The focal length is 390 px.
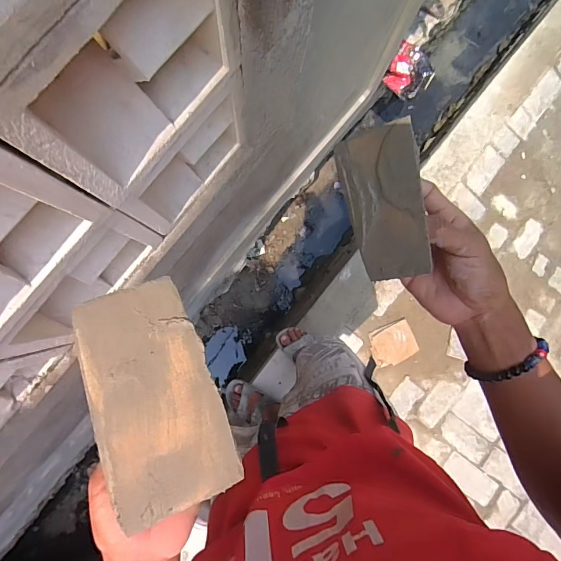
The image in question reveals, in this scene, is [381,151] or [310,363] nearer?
[381,151]

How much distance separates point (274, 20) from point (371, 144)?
0.566 ft

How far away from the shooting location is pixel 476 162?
1.42 metres

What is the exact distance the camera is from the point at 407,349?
141.1 centimetres

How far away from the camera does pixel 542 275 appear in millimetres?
1428

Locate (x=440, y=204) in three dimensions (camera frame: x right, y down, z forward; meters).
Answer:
(0.141, -0.067, 0.337)

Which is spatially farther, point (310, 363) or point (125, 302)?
point (310, 363)

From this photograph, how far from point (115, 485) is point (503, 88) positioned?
5.637ft

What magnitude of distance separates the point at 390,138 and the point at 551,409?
0.851 ft

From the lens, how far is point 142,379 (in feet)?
0.95

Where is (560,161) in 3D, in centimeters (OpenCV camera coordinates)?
(107.5, -45.6, 145.9)

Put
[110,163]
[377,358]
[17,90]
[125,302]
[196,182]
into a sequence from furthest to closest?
[377,358]
[196,182]
[110,163]
[125,302]
[17,90]

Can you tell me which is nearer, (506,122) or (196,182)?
(196,182)

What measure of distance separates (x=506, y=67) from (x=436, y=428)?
1361 mm

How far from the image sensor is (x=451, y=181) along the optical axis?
4.679ft

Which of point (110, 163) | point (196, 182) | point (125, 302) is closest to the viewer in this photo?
point (125, 302)

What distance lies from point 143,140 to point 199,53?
0.10 metres

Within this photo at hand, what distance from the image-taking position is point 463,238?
0.30 meters

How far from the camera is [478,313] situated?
0.32 m

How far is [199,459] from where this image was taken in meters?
0.28

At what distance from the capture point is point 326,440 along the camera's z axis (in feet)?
1.42

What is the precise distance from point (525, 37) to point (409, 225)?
1.68 meters

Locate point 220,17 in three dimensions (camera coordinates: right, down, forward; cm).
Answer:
(-4.9, -21.6, 31.3)
